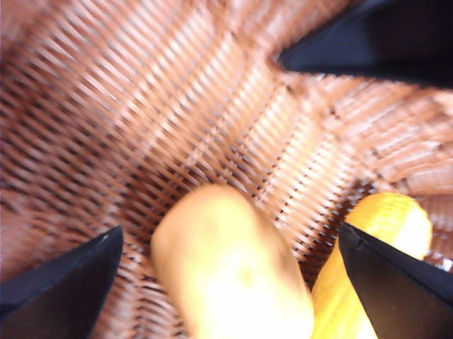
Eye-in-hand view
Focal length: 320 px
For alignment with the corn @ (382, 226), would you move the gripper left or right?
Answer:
right
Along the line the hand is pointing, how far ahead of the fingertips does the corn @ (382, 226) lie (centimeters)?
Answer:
4.6 cm
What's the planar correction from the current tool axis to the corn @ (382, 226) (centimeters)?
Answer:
right 8.6 cm; down 2.3 cm
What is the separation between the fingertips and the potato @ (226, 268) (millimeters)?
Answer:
15 mm
